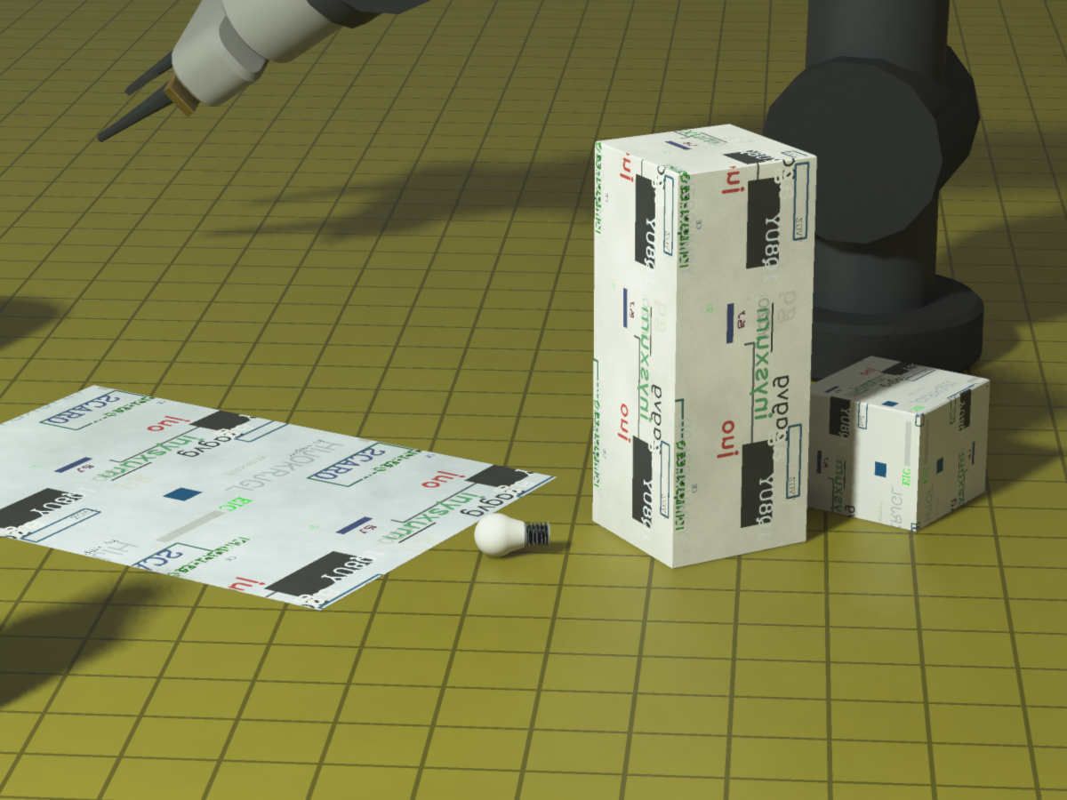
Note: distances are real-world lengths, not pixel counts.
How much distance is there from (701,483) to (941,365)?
1.043 feet

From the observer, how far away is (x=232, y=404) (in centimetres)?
169.8

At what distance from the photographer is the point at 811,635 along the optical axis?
1386mm

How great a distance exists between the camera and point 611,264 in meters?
1.47

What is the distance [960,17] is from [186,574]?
4.743 ft

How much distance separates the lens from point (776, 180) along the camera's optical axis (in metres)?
1.43

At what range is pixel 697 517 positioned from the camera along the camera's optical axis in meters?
1.46

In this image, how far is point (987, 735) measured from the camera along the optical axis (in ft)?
4.21

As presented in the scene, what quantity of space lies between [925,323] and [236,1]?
43.4cm

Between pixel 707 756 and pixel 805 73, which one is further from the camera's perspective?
pixel 805 73

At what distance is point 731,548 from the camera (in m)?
1.48

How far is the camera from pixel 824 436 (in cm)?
152.6

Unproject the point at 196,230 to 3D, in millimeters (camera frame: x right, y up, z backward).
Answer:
(-221, 111, -2046)

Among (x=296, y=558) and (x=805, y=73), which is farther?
(x=805, y=73)

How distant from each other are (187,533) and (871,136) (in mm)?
446

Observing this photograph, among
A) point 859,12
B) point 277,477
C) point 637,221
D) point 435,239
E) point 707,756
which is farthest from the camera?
point 435,239

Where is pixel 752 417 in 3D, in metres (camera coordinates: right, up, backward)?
(0.102, -0.008, -1.460)
